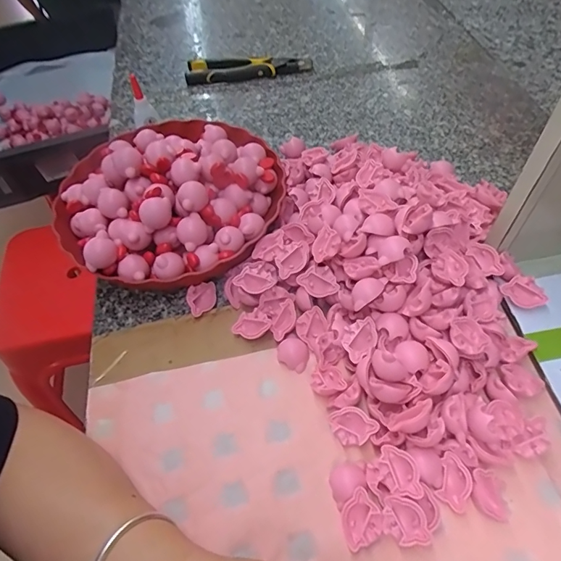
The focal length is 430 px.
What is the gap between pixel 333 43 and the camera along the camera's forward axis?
0.70 m

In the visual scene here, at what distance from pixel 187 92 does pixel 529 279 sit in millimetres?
521

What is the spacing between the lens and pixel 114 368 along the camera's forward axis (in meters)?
0.39

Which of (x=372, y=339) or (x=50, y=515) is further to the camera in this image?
(x=372, y=339)

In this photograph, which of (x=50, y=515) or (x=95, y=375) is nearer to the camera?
(x=50, y=515)

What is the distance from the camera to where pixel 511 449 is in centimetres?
32.1

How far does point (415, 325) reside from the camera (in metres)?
0.35

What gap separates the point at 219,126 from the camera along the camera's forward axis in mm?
513

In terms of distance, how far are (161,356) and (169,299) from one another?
0.219 feet

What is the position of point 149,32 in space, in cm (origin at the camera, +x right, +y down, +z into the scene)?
(-22.5, -42.6, 74.2)

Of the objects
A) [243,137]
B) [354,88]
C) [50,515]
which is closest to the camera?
[50,515]

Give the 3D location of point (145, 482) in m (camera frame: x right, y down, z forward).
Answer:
(-0.105, 0.157, 0.335)

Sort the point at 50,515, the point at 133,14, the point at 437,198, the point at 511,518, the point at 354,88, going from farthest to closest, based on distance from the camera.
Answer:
the point at 133,14
the point at 354,88
the point at 437,198
the point at 511,518
the point at 50,515

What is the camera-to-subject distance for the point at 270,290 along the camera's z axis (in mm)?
400

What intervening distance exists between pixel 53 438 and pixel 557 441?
37.6cm

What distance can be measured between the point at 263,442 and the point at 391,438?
0.10 metres

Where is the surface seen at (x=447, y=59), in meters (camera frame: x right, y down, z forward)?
(0.255, -0.339, 0.659)

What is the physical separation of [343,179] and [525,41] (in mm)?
460

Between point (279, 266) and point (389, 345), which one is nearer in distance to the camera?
point (389, 345)

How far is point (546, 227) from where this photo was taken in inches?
14.95

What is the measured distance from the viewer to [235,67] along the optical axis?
2.141ft

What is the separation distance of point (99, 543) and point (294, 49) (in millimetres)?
701

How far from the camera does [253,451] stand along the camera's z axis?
0.34m
